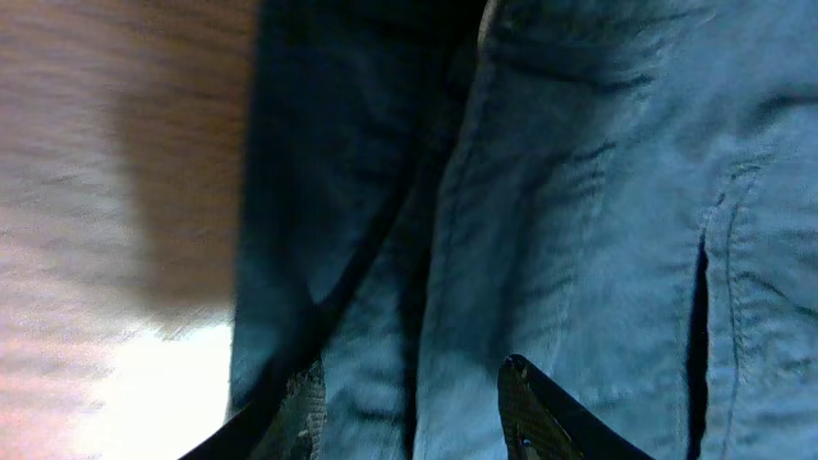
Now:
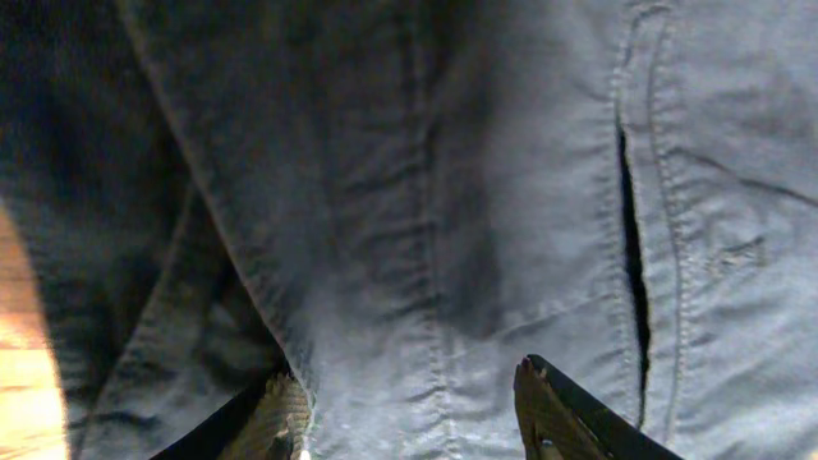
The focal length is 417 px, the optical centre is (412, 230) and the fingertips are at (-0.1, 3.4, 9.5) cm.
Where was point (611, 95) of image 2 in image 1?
[701, 225]
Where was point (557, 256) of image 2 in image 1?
[635, 347]
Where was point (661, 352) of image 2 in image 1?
[712, 444]
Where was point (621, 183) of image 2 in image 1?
[695, 294]
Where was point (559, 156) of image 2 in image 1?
[654, 268]
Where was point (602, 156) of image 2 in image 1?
[685, 271]
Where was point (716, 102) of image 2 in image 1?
[781, 238]
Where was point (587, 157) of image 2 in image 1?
[673, 271]
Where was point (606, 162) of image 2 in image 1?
[686, 276]
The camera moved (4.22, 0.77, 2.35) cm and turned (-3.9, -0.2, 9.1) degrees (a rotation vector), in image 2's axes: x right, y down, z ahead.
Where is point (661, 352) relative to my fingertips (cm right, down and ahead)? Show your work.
Same point in image 1: (712, 444)
Lens distortion: small
Corrected for the turn = (712, 444) rotated by (3.9, 0.2, -9.1) degrees = (733, 362)
Shift in x = 733 - 661 = 72 px
Pixels from centre = 733 - 412 = 321 px
Depth = (focal length * move right - pixels from centre * move ahead) / shift = (417 * 4.22 - 321 * 2.35) / 72 = (1759.74 - 754.35) / 72 = 1005.39 / 72 = 14.0 cm
Right of the camera = (x - centre x) * depth / focal length = (661 - 412) * 14.0 / 417 = 8.4 cm
Down from the camera = (y - centre y) * depth / focal length = (352 - 230) * 14.0 / 417 = 4.1 cm
Offset = (right, down, depth) - fingertips = (8.4, 4.1, 14.0) - (-0.1, 3.4, 9.5) = (8.5, 0.7, 4.5) cm
Is that point where the fingertips would close? no
